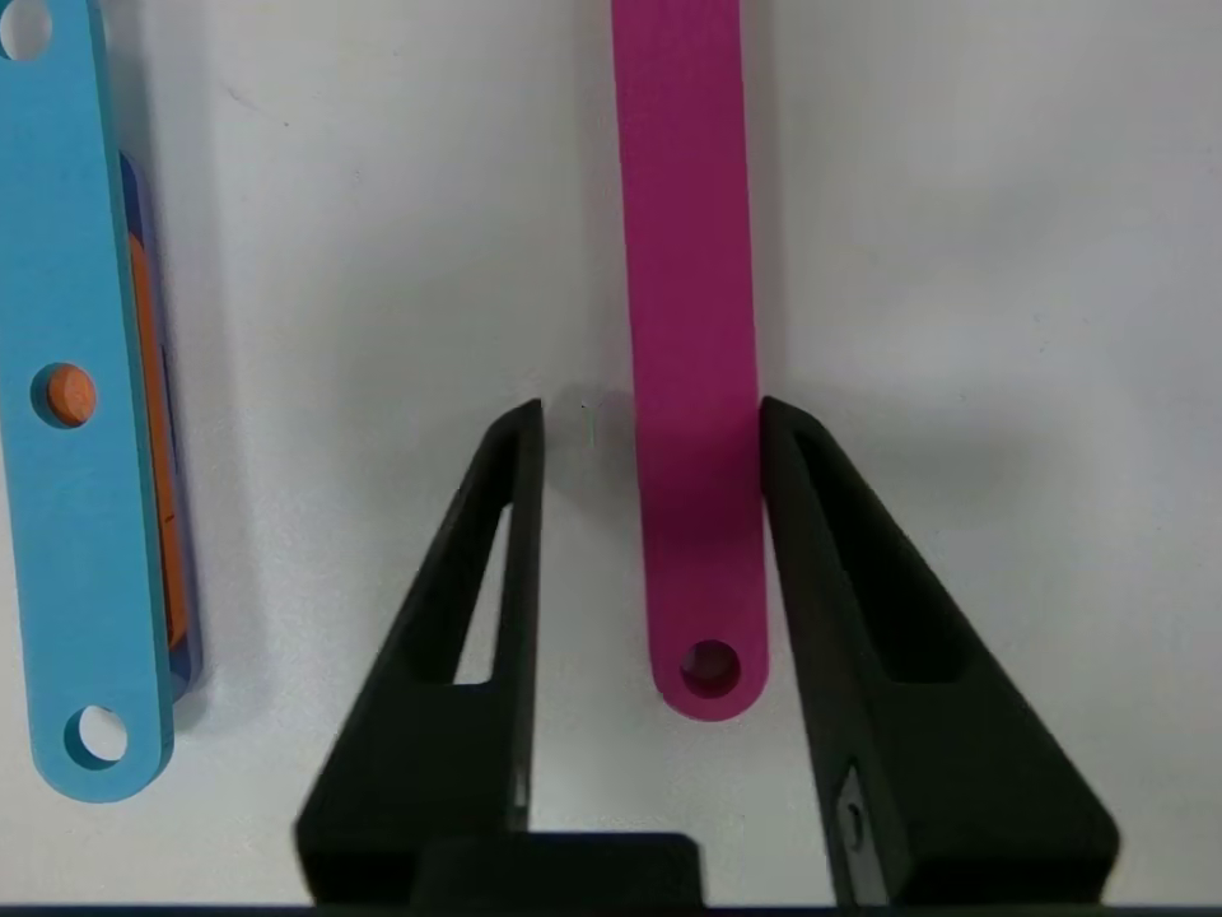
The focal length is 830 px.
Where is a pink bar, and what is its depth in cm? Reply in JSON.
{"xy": [686, 255], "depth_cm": 11.5}
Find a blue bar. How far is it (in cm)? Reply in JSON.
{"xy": [65, 382], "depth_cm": 11.9}
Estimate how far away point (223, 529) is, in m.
0.130
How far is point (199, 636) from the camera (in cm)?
13.2
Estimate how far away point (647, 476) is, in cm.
12.0
